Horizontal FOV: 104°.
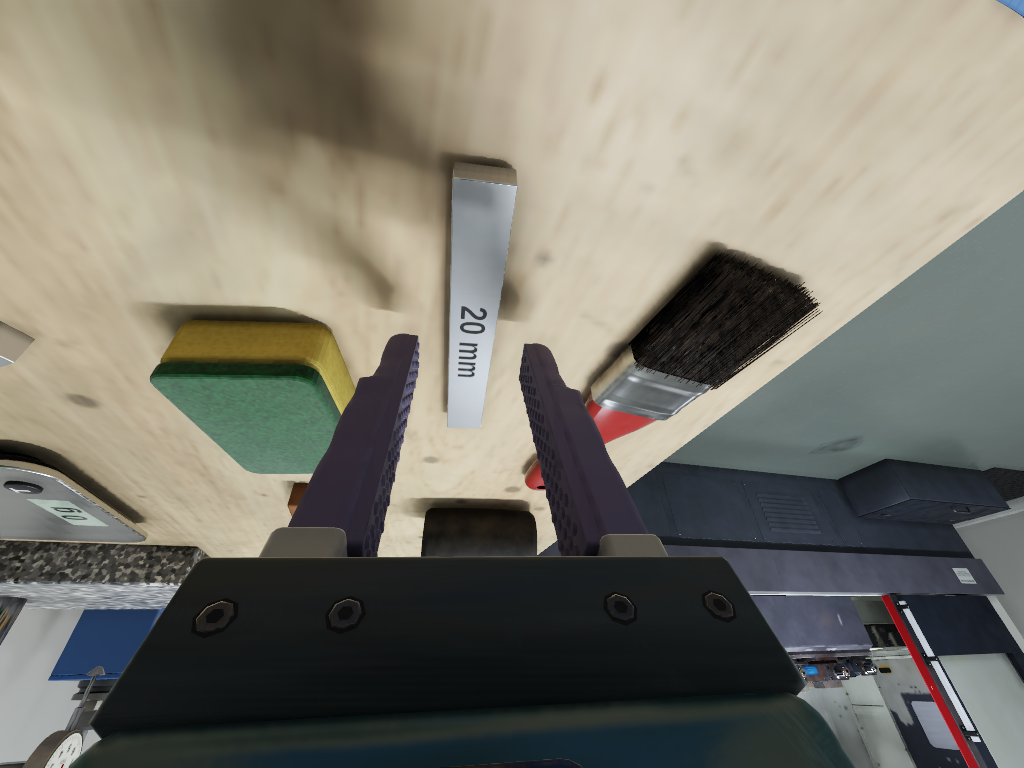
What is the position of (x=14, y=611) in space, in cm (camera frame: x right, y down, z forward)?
(-54.3, 24.8, 44.1)

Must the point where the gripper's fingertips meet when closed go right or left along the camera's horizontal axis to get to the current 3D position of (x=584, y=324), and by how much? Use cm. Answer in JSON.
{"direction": "right", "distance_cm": 5.1}

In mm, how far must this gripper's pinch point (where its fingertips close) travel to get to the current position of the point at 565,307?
48

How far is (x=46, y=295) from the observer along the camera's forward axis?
0.536 feet

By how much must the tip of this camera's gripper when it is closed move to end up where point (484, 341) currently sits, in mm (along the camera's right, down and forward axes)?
(5, -8, 13)

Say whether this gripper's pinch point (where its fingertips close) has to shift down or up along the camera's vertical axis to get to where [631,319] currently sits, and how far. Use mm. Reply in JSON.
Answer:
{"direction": "up", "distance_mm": 19}

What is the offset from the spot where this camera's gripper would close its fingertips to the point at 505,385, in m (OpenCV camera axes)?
(0.013, 0.012, 0.058)

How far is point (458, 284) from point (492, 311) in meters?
0.019

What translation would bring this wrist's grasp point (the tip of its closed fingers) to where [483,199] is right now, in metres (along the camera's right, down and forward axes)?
(0.008, -0.047, -0.040)

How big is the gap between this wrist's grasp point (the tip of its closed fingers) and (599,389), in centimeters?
8.0

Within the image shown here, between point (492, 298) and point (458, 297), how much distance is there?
13 mm

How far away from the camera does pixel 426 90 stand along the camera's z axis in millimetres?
111

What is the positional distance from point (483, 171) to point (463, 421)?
0.142 meters

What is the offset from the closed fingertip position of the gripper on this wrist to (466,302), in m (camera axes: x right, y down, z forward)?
(-0.001, -0.022, -0.006)

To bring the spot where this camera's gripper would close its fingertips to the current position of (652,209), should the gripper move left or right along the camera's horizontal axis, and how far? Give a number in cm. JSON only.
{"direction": "right", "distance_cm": 6.7}

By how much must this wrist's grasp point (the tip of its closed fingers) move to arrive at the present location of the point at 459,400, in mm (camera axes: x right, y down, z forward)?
(-11, 20, 51)

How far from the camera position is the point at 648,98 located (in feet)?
0.377

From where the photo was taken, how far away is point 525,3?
0.098 meters

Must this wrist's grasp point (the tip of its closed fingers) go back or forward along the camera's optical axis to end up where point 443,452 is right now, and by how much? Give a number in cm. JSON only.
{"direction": "forward", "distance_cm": 12.1}

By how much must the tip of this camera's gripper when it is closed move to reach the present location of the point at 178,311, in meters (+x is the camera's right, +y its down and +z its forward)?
(-0.126, -0.020, 0.006)
